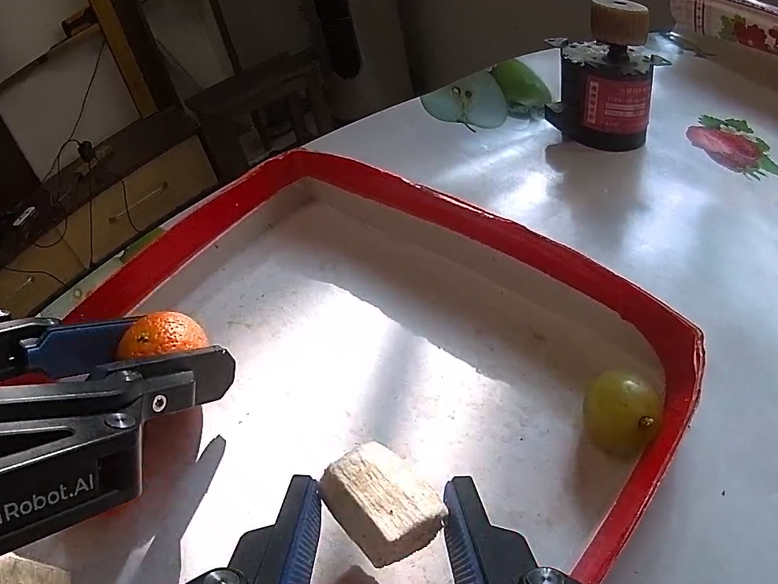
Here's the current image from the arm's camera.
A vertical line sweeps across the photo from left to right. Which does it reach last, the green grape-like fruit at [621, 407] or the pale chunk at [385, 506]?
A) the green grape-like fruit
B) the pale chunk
A) the green grape-like fruit
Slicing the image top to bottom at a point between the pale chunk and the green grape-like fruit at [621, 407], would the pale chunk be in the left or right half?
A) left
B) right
A) left
